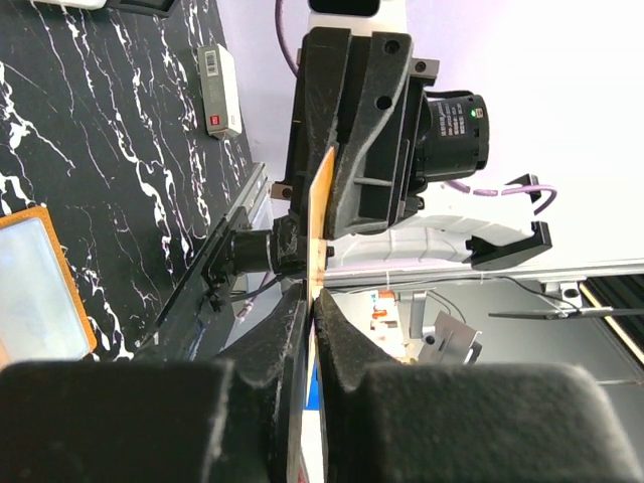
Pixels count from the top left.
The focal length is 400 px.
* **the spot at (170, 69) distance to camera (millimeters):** 446
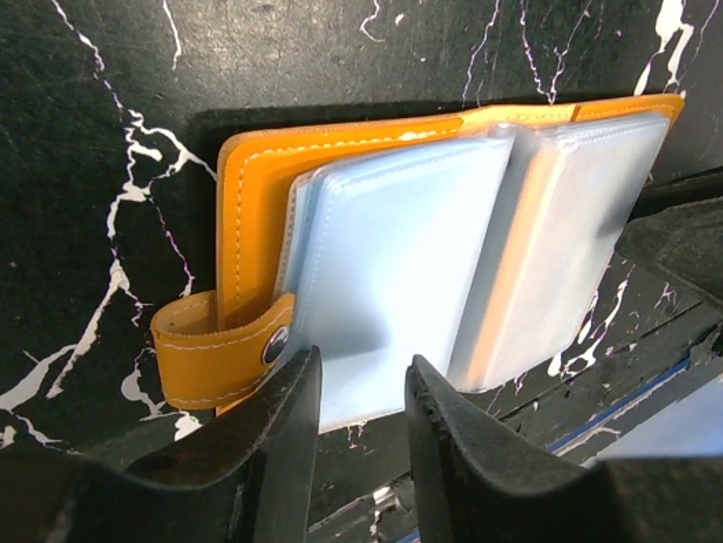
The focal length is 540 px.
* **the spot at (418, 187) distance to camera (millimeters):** 123
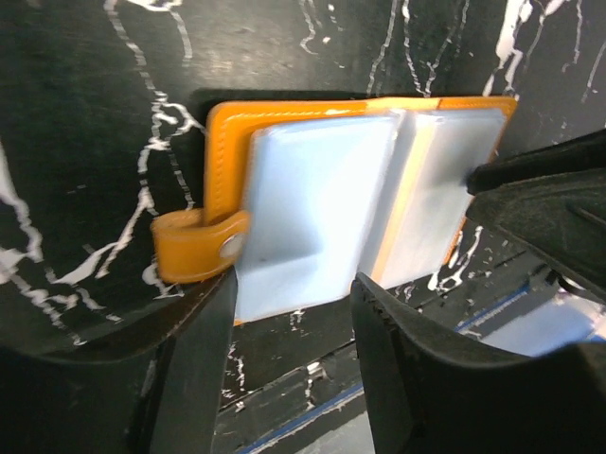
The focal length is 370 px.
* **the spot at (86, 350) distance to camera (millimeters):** 68
